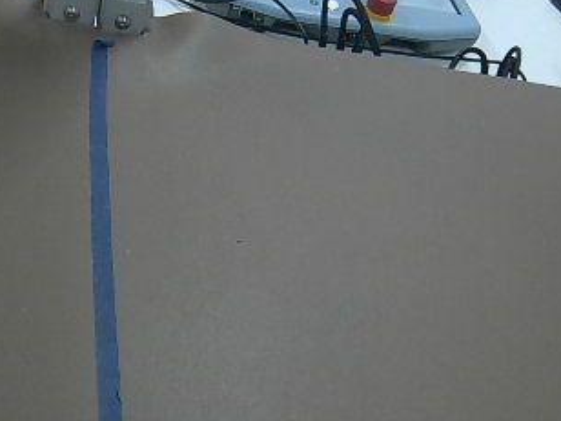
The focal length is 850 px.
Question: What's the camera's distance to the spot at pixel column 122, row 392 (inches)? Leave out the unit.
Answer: 14.7

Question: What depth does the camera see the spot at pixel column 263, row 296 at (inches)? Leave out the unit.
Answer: 17.3

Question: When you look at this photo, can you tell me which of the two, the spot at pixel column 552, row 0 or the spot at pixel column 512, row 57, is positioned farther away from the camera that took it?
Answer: spot at pixel column 552, row 0

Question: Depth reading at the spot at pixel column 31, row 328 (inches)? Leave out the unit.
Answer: 15.1

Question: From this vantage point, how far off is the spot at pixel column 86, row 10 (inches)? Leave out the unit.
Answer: 21.8

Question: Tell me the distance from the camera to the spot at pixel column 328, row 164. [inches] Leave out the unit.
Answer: 21.2

